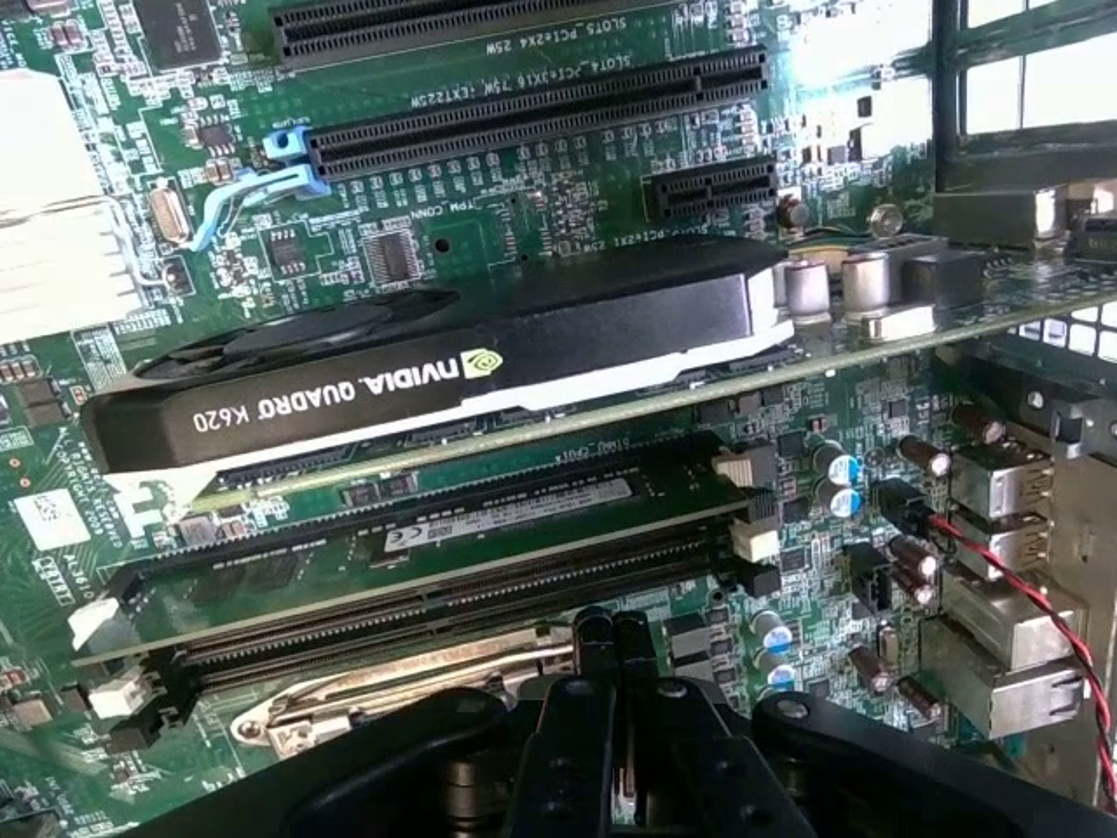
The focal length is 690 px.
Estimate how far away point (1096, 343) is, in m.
0.124
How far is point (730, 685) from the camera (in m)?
0.195
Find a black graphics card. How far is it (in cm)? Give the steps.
Location: (615, 322)
Edge pixels: (92, 445), (771, 276)
Apparent span = √((771 - 92)² + (445 - 276)²) = 700 px
Real span ≈ 8.6 cm
Distance = focal length × real span / apparent span = 690 × 8.6 / 700 = 8.5 cm
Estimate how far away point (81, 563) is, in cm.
15.7
